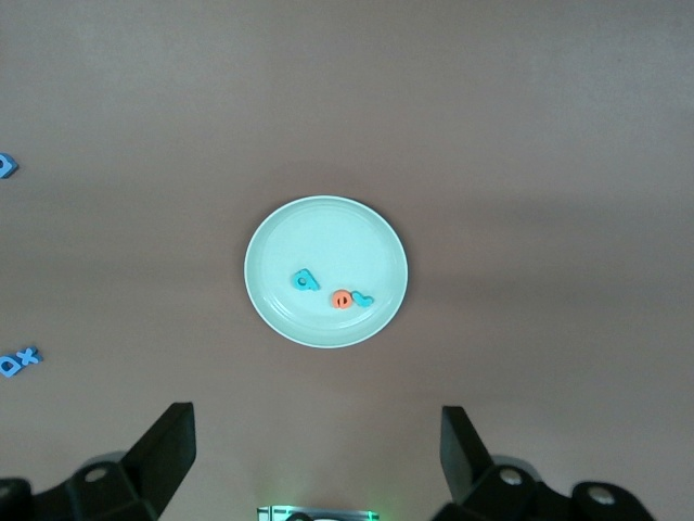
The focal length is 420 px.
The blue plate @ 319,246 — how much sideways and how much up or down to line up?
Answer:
left by 0.9 inches; up by 1.4 inches
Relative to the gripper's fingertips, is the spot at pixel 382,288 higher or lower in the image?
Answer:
higher
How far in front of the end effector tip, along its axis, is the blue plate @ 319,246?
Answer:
14.4 inches
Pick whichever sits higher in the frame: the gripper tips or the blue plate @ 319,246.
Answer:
the blue plate @ 319,246
